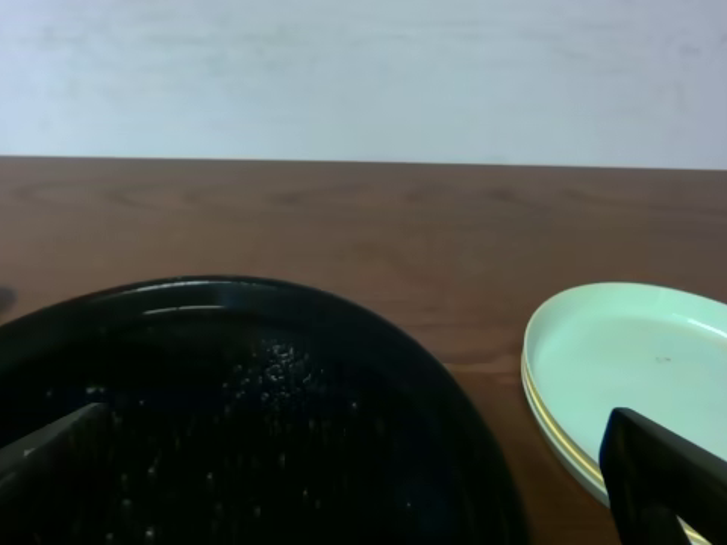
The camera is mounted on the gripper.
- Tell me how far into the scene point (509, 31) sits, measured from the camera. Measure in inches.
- 20.2 inches
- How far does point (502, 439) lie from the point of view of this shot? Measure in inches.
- 10.7 inches
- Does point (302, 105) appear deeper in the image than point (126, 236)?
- yes
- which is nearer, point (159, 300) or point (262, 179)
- point (159, 300)
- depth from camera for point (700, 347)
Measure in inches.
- 12.7 inches
